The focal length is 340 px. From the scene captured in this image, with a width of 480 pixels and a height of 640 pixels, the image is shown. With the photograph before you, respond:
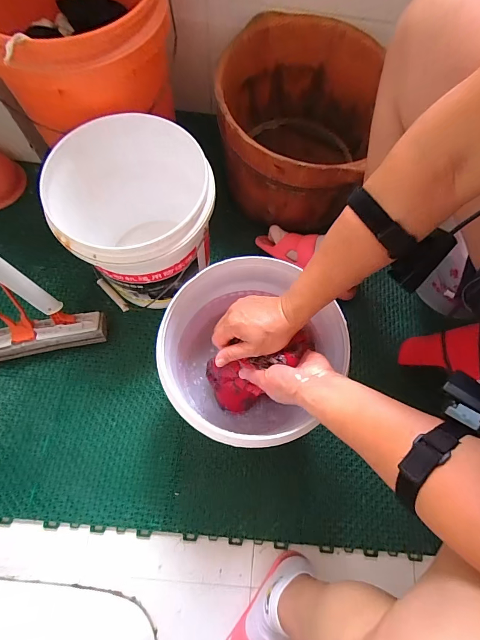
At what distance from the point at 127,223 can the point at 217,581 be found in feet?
2.360

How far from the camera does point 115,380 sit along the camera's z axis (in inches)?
26.88

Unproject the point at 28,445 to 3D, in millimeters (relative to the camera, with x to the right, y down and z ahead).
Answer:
(-399, 240, 640)

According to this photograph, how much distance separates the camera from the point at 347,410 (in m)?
0.340

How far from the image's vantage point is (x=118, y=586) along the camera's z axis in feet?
1.866

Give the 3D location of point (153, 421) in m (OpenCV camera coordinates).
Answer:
(-0.170, 0.202, 0.661)

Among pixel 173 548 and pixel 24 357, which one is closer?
pixel 173 548

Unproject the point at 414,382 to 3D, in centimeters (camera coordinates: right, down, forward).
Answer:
(36.3, 13.2, 68.1)

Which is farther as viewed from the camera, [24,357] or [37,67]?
[24,357]

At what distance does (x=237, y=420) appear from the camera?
21.82 inches

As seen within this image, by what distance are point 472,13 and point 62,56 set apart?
1.633ft

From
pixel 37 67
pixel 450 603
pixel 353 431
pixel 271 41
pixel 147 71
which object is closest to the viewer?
pixel 450 603

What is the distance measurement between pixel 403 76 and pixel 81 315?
2.092 feet

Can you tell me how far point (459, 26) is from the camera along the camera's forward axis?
340 mm

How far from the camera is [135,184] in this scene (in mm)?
673

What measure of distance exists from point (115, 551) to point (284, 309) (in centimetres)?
53.4

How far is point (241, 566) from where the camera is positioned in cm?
57.8

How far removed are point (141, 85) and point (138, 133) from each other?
0.071 metres

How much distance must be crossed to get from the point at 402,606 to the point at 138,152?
0.701 meters

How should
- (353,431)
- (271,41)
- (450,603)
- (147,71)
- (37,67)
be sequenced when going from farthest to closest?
1. (271,41)
2. (147,71)
3. (37,67)
4. (353,431)
5. (450,603)

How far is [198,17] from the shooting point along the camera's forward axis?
2.295ft

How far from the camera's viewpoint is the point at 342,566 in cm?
57.1

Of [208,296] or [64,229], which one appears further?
[64,229]
